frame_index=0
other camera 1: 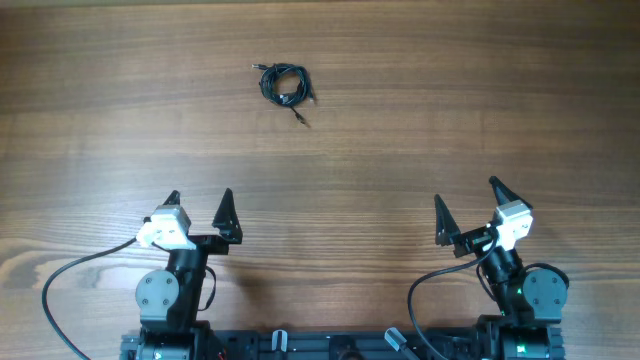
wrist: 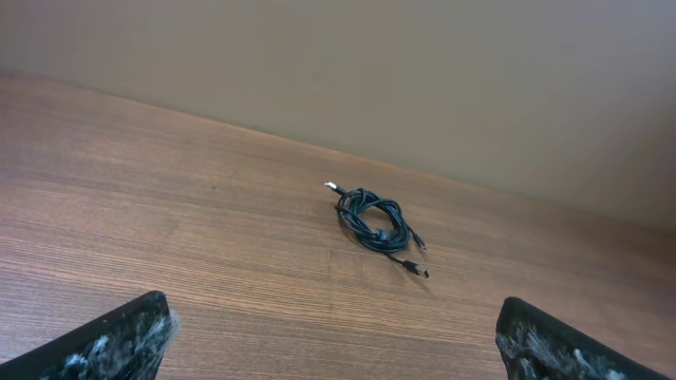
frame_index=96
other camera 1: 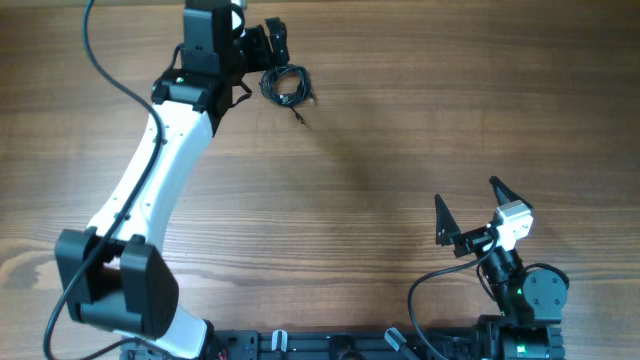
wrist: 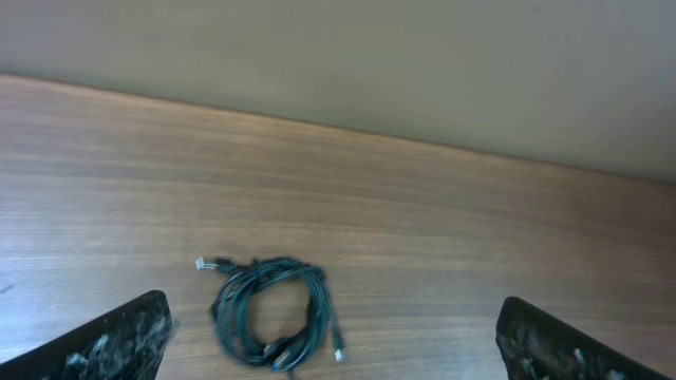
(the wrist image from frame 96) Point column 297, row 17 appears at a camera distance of 12 inches.
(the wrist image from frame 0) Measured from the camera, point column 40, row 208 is 12 inches away.
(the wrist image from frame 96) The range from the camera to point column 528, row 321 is 3 inches.
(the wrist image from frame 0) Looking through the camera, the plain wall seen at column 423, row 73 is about 23 inches away.
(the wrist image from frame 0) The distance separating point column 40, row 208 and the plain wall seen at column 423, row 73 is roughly 21 inches.
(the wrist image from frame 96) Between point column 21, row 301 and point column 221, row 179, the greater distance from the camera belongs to point column 221, row 179.
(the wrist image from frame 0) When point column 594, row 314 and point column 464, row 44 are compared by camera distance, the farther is point column 464, row 44.
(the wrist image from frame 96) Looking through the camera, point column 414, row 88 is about 16 inches away.
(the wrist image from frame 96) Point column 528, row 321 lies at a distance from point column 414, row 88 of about 14 inches.
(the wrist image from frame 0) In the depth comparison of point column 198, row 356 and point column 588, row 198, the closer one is point column 198, row 356.
